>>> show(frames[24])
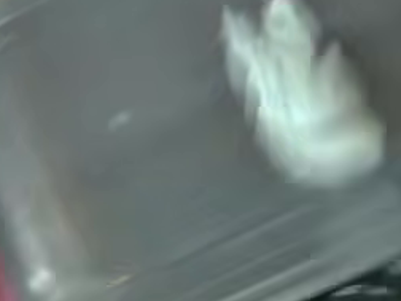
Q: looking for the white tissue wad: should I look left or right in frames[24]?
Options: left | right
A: right
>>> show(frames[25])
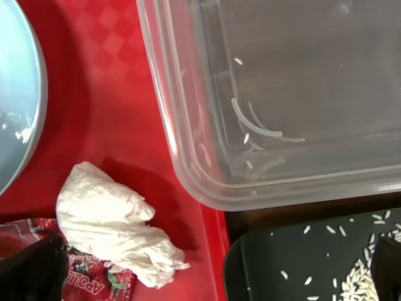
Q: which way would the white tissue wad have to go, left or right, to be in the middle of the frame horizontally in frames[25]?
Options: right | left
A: right
